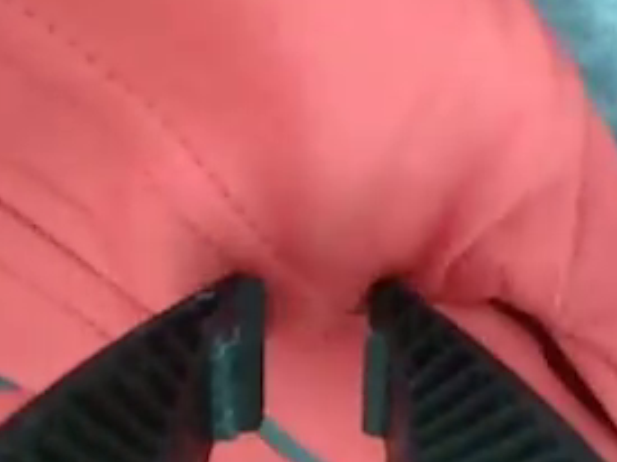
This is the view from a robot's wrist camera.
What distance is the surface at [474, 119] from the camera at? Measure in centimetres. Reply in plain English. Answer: Around 10.7 cm.
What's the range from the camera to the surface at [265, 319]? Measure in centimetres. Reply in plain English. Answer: That's 12.5 cm.
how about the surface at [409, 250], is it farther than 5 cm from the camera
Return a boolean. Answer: True
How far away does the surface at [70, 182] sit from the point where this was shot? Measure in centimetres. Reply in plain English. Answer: Estimated at 11.6 cm.
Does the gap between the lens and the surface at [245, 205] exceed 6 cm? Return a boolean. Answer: True
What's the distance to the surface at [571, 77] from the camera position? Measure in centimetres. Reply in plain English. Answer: Estimated at 10.7 cm.
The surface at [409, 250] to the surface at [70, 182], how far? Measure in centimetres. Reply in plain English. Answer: It comes to 3.9 cm.
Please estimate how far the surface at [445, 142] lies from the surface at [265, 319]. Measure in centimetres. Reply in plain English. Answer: My estimate is 3.3 cm.
